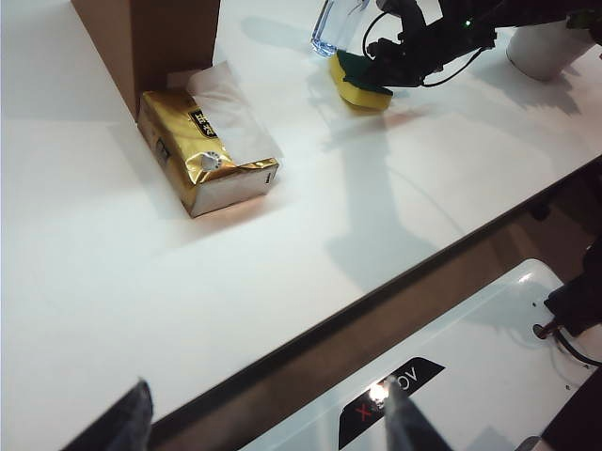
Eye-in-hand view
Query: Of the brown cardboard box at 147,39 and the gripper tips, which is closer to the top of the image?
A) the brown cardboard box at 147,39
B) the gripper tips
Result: A
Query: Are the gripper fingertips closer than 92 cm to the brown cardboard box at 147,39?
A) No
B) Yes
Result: B
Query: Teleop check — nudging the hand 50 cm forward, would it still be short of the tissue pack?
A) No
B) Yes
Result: A
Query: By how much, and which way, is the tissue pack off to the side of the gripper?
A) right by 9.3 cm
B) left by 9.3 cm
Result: B
